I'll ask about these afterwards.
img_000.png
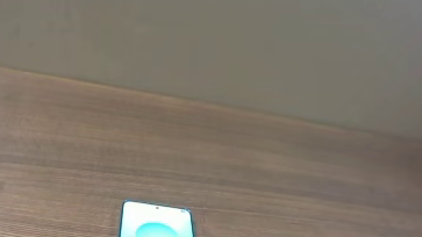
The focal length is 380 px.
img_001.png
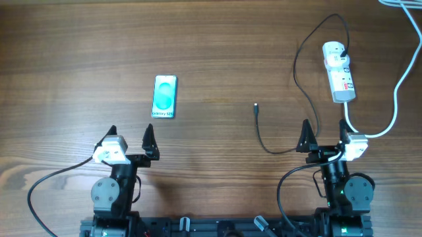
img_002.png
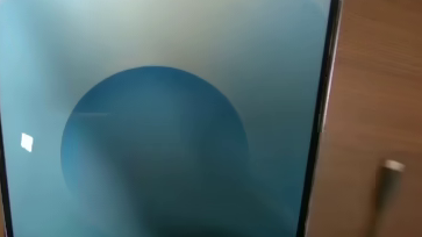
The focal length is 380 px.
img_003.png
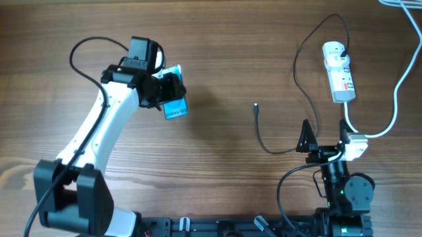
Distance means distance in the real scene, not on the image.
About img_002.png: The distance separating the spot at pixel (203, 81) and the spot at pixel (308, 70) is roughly 0.021 metres.
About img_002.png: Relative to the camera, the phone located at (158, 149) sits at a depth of 0.080 metres.
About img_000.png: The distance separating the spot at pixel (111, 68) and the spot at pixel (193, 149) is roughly 0.207 metres.
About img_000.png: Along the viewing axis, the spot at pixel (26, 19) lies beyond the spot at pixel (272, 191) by 0.071 metres.
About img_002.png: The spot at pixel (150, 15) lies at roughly 0.074 metres from the camera.
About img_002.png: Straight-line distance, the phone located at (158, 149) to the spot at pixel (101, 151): 0.012 metres.
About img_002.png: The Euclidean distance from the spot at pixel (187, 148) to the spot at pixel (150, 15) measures 0.028 metres.
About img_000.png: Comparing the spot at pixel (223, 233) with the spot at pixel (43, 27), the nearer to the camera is the spot at pixel (223, 233).
